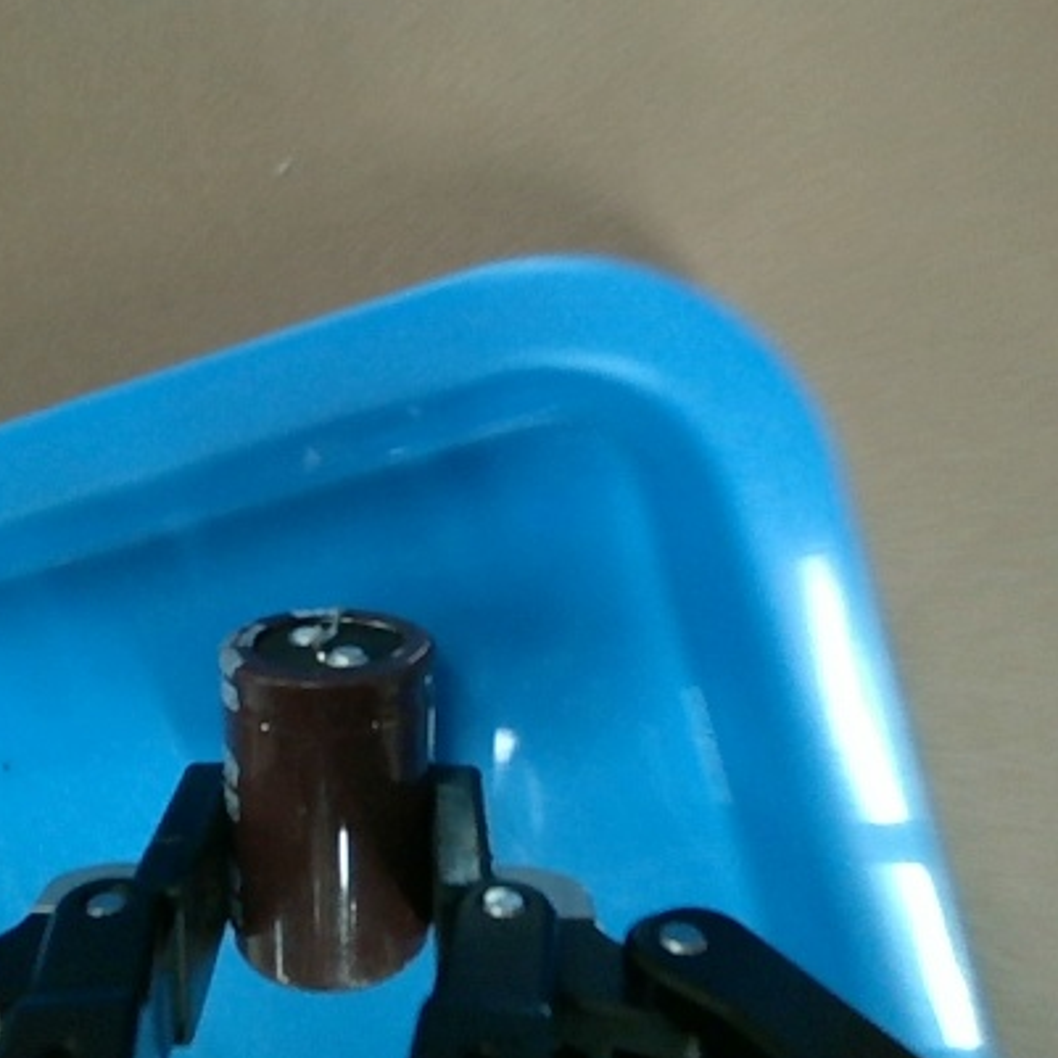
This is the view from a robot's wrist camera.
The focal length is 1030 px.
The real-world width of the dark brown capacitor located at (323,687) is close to 0.028m.
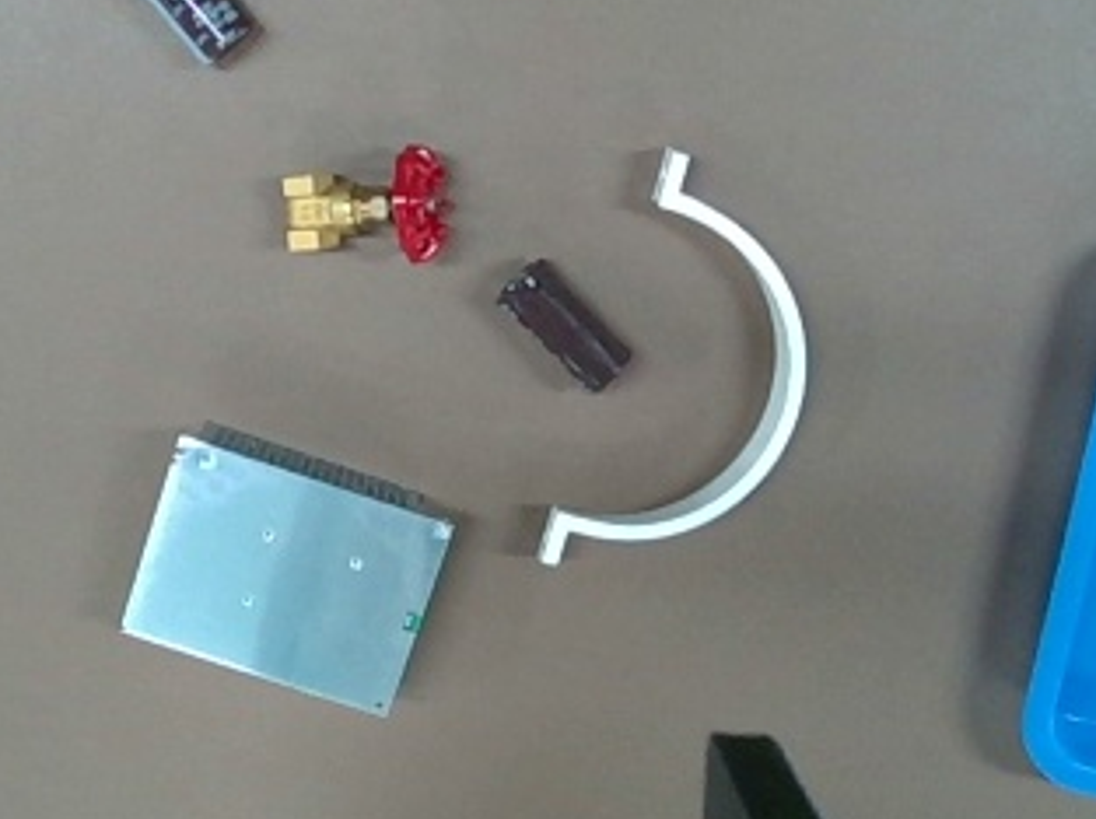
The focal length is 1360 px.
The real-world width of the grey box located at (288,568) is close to 0.127m.
